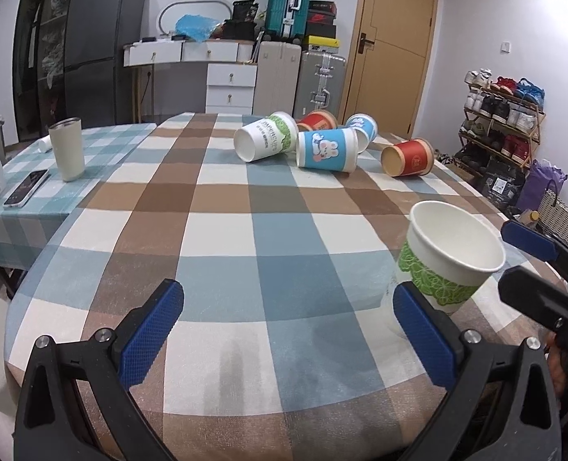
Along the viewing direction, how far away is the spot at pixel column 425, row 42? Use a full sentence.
The camera is separated from the spot at pixel column 425, row 42 by 1872 mm.
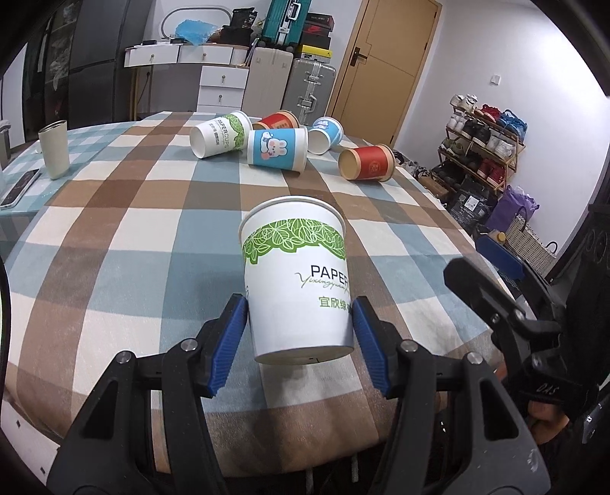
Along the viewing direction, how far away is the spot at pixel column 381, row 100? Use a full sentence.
The camera is separated from the spot at pixel column 381, row 100 by 2203 mm.
